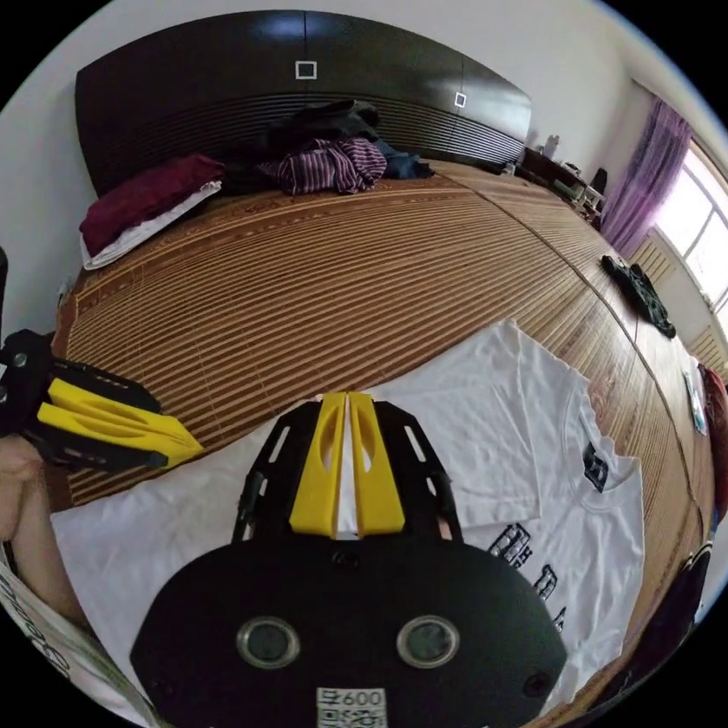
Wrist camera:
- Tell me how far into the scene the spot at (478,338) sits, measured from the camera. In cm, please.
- The depth is 32.8 cm.
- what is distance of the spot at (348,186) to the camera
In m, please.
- The spot at (348,186) sits about 0.507 m away.
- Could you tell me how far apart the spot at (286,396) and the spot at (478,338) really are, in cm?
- Just about 26.7 cm.
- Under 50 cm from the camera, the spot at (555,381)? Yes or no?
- Yes
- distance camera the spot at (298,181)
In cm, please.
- Looks like 48.8 cm.
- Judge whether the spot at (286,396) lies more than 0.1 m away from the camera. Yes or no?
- Yes
